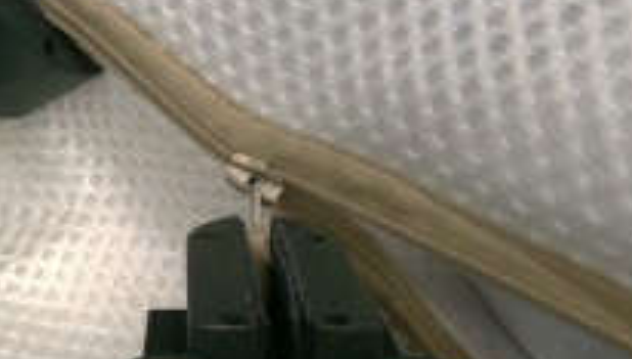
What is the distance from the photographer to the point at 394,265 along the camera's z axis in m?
0.10

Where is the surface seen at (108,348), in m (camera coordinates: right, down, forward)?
(-0.035, 0.028, 0.107)

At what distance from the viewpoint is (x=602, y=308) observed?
0.285ft

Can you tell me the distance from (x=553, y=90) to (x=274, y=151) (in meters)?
0.04

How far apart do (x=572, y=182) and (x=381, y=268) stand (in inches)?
1.11

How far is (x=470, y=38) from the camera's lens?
0.318ft

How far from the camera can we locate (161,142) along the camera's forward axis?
0.383 feet

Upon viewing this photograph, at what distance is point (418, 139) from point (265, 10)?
0.03m

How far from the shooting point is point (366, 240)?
0.10 meters

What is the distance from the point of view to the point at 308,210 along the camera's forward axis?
0.333 feet

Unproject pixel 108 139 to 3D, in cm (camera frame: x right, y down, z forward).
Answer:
(-3.8, -0.7, 11.9)

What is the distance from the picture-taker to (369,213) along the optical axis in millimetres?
93

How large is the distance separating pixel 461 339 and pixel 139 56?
2.65 inches

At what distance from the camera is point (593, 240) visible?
97 mm

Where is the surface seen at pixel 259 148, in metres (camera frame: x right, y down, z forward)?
(-0.008, -0.004, 0.095)

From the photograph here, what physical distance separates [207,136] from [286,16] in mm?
23

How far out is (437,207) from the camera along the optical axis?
0.09 m

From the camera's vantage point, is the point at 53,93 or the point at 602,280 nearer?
the point at 602,280
